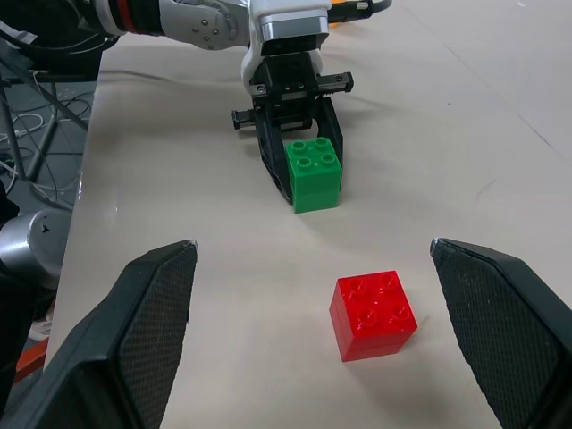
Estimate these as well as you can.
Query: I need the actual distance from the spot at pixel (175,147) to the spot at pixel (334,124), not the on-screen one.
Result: I'd say 12.8 centimeters.
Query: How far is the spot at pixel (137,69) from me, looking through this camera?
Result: Depth: 36.2 centimeters.
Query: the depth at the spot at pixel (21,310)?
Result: Looks like 32.8 centimeters.
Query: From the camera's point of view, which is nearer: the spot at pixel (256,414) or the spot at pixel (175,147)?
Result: The spot at pixel (256,414) is closer.
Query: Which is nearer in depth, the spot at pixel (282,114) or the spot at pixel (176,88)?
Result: The spot at pixel (282,114) is closer to the camera.
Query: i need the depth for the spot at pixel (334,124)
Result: It's 26.0 centimeters away.
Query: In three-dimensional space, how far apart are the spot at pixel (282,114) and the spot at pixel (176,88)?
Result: 13.5 centimeters
